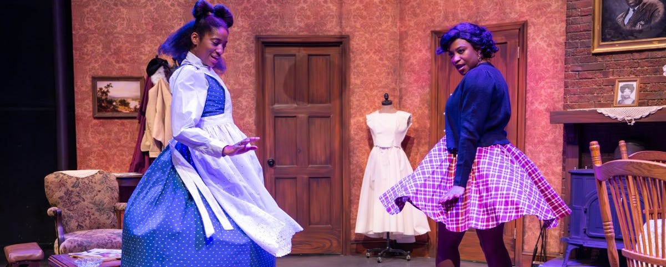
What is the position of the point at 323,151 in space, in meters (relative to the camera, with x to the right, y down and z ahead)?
(-0.09, 0.17, 5.38)

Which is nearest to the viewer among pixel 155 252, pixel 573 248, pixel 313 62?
pixel 155 252

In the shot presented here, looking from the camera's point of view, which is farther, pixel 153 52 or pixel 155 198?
pixel 153 52

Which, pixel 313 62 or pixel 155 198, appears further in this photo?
pixel 313 62

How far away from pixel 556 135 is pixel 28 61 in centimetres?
484

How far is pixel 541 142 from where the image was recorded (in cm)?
475

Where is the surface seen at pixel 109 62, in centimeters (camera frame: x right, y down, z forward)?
(-205, -65, 508)

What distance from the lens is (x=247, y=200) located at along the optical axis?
2396mm

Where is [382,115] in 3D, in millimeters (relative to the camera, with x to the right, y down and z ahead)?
(457, -166, 5113)

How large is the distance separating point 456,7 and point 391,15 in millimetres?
616

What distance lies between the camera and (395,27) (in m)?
5.35

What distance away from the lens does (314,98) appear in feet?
17.5

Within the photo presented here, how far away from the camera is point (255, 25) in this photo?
5.24 metres

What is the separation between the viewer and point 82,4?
5.06m

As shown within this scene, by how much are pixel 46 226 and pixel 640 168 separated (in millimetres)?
5310

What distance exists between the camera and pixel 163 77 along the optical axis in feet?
15.3

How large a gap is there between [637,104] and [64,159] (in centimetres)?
496

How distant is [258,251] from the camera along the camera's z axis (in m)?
2.29

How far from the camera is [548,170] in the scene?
15.6ft

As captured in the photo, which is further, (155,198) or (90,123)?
(90,123)

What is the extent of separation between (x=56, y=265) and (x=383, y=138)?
9.39ft

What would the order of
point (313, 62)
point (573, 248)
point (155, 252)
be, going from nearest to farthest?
1. point (155, 252)
2. point (573, 248)
3. point (313, 62)

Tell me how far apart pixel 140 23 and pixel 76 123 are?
43.0 inches
